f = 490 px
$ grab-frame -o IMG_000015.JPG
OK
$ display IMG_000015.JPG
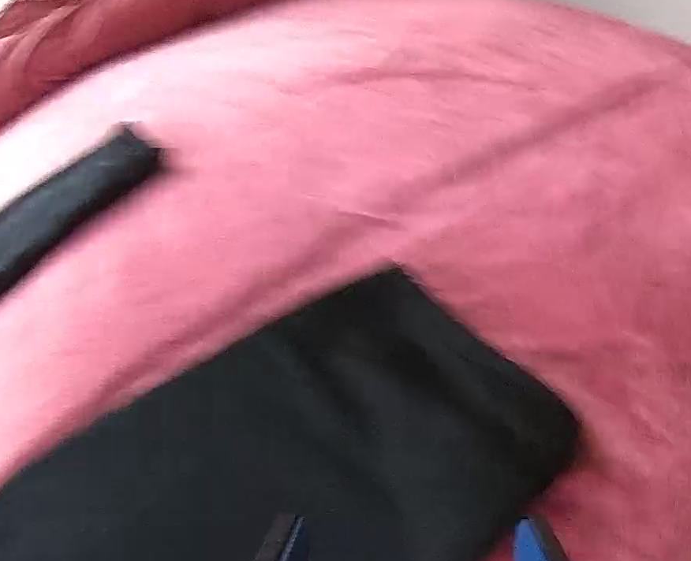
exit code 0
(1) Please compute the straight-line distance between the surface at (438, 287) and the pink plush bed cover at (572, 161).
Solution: 17.0 centimetres
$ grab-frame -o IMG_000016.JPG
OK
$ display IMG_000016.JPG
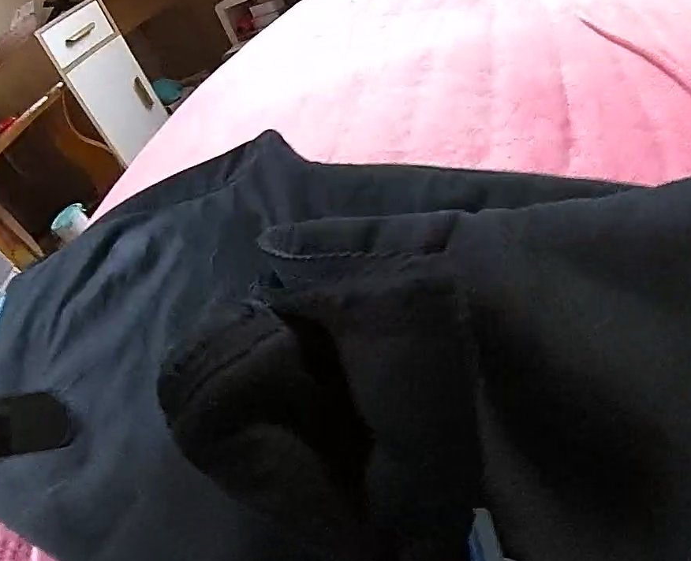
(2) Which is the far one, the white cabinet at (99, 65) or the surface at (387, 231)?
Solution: The white cabinet at (99, 65)
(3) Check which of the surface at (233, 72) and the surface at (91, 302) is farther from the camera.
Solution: The surface at (233, 72)
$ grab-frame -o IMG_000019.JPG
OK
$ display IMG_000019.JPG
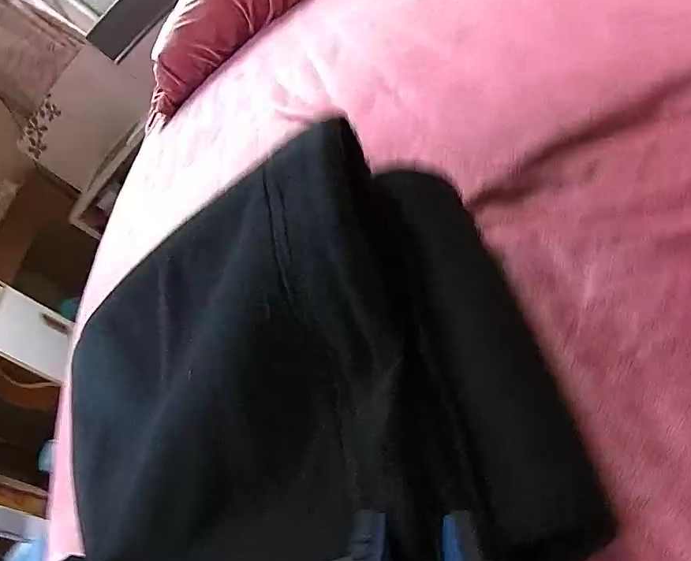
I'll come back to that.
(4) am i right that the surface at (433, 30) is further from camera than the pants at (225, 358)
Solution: Yes
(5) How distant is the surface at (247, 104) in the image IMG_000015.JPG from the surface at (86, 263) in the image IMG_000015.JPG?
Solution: 23.7 centimetres
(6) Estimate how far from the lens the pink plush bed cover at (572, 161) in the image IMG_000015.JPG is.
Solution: 32.1 centimetres
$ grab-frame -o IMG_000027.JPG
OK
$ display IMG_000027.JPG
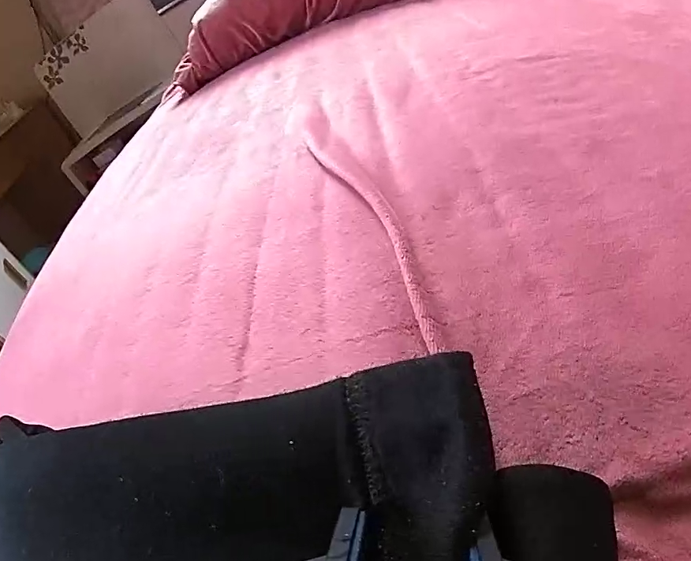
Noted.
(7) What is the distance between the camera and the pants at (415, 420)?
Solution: 12.4 centimetres
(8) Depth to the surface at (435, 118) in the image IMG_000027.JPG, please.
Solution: 36.4 centimetres
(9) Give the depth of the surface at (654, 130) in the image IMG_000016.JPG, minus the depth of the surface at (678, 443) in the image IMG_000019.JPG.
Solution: 8.6 centimetres
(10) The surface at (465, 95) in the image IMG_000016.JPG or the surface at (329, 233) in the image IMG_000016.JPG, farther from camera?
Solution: The surface at (465, 95) in the image IMG_000016.JPG
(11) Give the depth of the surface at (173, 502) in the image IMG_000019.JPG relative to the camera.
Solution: 18.6 centimetres
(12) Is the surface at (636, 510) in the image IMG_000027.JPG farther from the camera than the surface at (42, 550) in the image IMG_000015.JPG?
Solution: No
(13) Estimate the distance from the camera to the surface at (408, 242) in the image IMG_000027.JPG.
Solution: 25.9 centimetres
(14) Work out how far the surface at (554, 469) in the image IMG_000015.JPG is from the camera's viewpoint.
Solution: 15.9 centimetres
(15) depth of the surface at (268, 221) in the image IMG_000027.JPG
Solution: 34.4 centimetres
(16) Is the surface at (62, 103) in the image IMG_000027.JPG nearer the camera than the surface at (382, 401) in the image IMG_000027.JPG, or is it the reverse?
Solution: The surface at (382, 401) in the image IMG_000027.JPG
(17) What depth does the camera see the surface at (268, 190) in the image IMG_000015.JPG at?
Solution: 33.2 centimetres
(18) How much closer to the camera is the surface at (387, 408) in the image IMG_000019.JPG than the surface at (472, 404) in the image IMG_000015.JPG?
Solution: 3.0 centimetres
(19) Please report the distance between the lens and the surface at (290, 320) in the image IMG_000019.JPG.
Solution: 18.3 centimetres
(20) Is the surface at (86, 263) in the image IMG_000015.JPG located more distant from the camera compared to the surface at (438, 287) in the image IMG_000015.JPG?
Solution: Yes
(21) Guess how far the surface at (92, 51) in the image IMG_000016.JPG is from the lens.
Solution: 129.0 centimetres
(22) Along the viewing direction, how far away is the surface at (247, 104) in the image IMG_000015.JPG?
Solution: 46.7 centimetres
